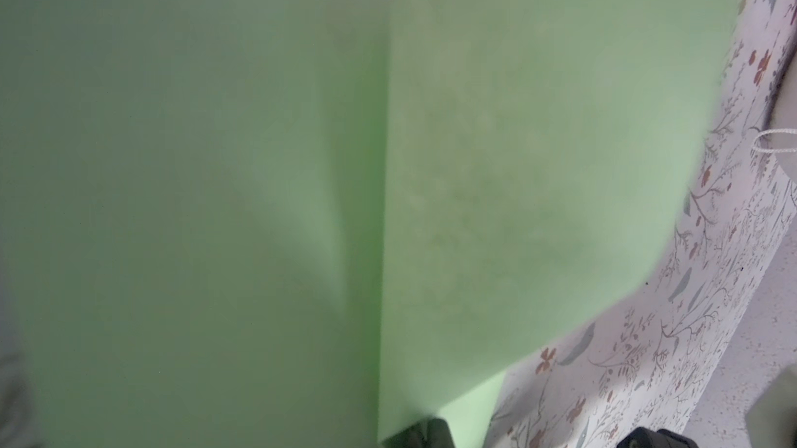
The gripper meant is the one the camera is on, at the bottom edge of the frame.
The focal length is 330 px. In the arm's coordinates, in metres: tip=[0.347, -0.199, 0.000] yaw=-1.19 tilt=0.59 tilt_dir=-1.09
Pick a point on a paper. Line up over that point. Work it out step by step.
Paper: pixel (242, 216)
Going straight down, the gripper lands at: (416, 428)
Offset right in the picture ≈ -0.033 m
Offset up in the picture ≈ 0.068 m
Picture right, in the arm's axes = (cos(yaw), sin(yaw)) = (cos(-1.19), sin(-1.19)) = (0.372, -0.928)
Picture up, in the arm's axes = (-sin(yaw), cos(yaw)) = (0.928, 0.372)
Move = offset right × picture right + offset up × picture up = -0.033 × (0.372, -0.928) + 0.068 × (0.928, 0.372) = (0.051, 0.056) m
Goal = tip + move = (0.347, -0.199) + (0.051, 0.056) = (0.398, -0.143) m
Length of the move = √(0.051² + 0.056²) = 0.076 m
Lined up to begin with (within 0.02 m)? 0.076 ≥ 0.02, so no
